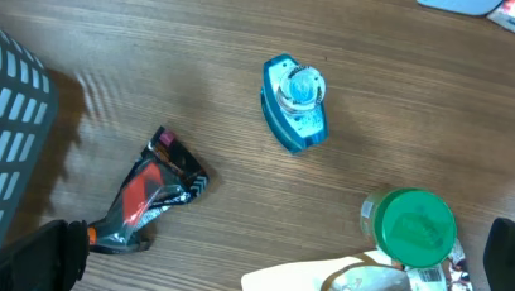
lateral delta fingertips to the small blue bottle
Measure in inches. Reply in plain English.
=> The off-center distance of the small blue bottle from the gripper centerline is 0.3 inches to the right.
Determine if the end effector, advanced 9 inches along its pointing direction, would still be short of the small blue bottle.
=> no
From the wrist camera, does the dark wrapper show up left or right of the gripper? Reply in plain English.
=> To center on the dark wrapper, the arm must translate left.
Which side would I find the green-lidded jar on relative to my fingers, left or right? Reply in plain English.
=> To grasp the green-lidded jar, the jaws have to slide right.
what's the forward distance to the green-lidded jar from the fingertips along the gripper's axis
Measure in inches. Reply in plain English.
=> The gripper's remaining advance to be level with the green-lidded jar is 7.9 inches.
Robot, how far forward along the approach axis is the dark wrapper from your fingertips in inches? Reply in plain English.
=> The forward offset of the dark wrapper from the gripper's fingertips along the gripper's axis is 10.2 inches.
